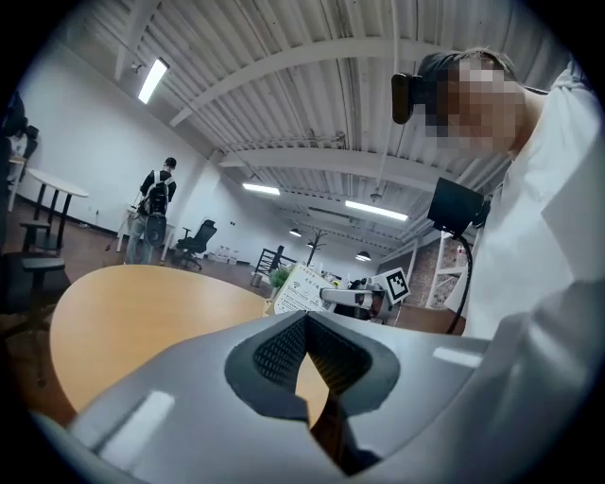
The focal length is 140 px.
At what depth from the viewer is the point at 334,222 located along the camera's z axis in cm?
460.9

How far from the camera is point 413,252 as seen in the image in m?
3.180

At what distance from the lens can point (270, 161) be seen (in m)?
2.652

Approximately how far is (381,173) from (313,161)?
1.147 meters

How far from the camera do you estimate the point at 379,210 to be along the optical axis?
2478 millimetres

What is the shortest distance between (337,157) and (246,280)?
3699mm

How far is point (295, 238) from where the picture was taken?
511.5 cm

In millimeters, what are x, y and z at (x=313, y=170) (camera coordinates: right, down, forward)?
(224, -1628, 3116)

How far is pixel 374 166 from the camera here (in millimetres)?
1913

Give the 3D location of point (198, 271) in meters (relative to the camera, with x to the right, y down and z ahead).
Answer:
(-2.345, 0.702, 2.743)

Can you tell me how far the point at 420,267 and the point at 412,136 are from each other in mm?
2720

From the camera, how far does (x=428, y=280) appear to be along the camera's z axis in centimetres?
224.5

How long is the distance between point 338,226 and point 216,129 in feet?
14.750

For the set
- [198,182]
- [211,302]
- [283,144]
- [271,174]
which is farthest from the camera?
[271,174]

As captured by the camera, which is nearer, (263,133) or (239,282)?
(263,133)

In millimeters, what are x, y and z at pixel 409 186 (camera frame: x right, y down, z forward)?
(2027, -1032, 2267)

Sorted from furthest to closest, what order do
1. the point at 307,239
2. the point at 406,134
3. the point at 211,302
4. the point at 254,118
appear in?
the point at 307,239, the point at 254,118, the point at 406,134, the point at 211,302

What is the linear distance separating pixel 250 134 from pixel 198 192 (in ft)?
6.704

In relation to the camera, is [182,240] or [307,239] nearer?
[182,240]

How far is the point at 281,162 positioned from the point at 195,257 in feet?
10.528

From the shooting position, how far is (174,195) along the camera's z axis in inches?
108.24

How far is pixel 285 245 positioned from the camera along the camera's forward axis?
5.173 meters
